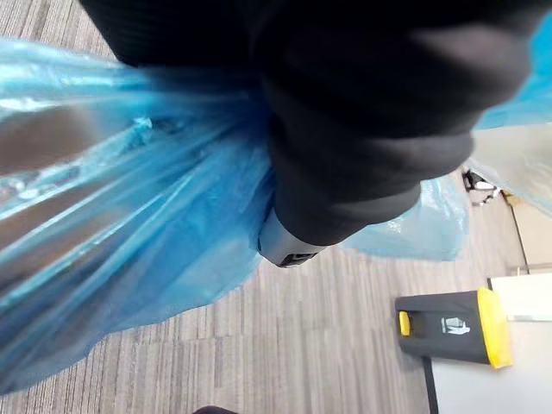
The can at pixel [453, 326] is at a depth of 130.0 cm.
The distance from the camera to the bag at pixel [113, 234] is 10.2 cm.
The z-distance from the camera to point [524, 320] is 135.1 cm.
Along the camera's viewing axis, point [487, 308] is 121.9 cm out.
Taking depth into account, the bag at pixel [113, 234] and the can at pixel [453, 326] are 160.7 cm apart.
Checking point [223, 336] against point [415, 38], the one with less depth is point [415, 38].
